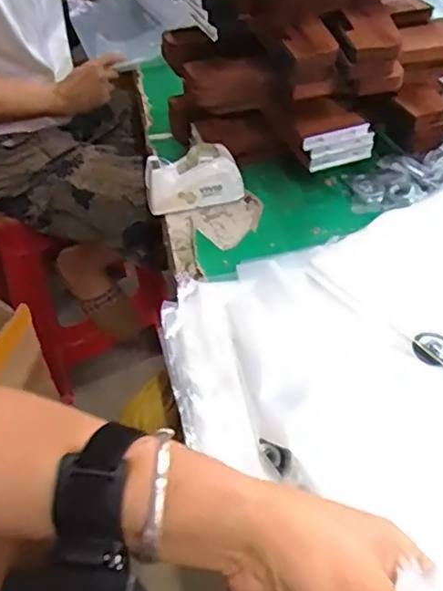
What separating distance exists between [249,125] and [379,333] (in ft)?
1.26

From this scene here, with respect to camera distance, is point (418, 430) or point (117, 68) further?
point (117, 68)

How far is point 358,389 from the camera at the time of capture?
0.50 meters

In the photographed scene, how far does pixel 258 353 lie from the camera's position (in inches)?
21.34

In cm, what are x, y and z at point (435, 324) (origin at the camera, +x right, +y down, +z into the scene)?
(18.7, 2.5, 55.9)

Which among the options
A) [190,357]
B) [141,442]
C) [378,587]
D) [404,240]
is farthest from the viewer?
[404,240]

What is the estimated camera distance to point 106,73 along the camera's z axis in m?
1.06

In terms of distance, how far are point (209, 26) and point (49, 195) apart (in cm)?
49.5

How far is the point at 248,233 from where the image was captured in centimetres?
72.6

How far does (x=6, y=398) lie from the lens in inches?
13.06

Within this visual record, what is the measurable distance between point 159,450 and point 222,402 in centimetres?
20.1

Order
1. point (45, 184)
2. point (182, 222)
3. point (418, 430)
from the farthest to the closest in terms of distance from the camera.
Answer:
point (45, 184) → point (182, 222) → point (418, 430)

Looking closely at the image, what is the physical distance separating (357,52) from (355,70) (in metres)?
0.02

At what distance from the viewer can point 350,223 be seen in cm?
72.8

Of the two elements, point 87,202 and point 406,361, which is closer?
point 406,361

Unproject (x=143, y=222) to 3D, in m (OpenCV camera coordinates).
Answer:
(-0.139, -0.130, 1.094)

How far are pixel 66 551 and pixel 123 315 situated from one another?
3.478 ft

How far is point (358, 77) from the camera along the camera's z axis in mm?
657

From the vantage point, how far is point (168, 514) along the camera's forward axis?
30.3cm

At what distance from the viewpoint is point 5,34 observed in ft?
3.10

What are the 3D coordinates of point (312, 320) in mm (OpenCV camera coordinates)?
(81, 23, 566)

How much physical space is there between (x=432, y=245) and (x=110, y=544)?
0.47 m

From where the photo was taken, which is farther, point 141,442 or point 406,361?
point 406,361
